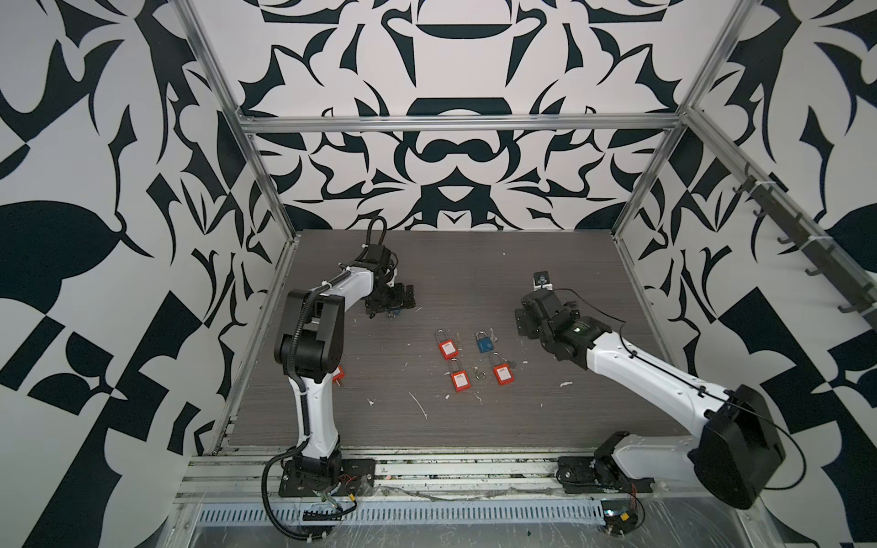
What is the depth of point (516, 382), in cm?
90.0
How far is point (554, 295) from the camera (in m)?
0.650
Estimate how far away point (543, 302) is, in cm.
64.1
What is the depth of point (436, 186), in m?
1.150
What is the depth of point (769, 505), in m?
0.724
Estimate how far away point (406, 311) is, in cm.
103.3
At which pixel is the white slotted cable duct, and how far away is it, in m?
(540, 510), 0.718 m
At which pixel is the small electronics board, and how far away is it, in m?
(616, 513), 0.722 m
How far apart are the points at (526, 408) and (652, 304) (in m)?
0.574
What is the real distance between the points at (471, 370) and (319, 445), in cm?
41.9
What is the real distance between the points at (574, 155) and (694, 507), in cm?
91.5
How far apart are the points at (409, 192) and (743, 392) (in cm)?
96.1
